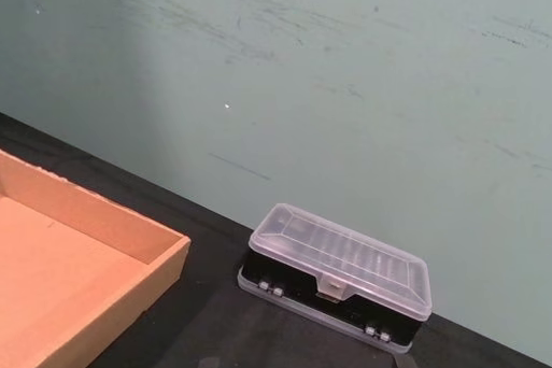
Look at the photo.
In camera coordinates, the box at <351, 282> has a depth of 13.2 in.
